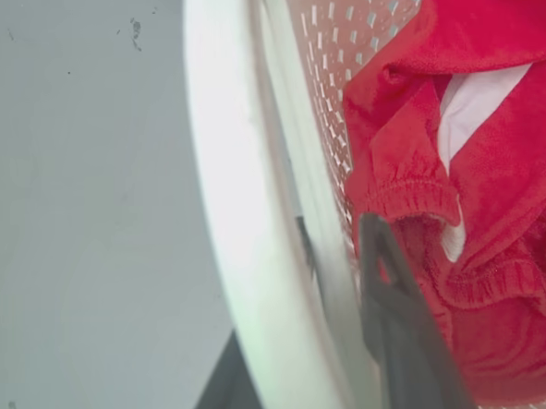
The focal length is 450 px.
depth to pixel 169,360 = 46.7 centimetres
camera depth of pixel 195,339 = 46.5 centimetres
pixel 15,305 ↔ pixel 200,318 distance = 20.8 centimetres
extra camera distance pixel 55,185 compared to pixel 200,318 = 7.8 centimetres
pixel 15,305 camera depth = 52.5 centimetres
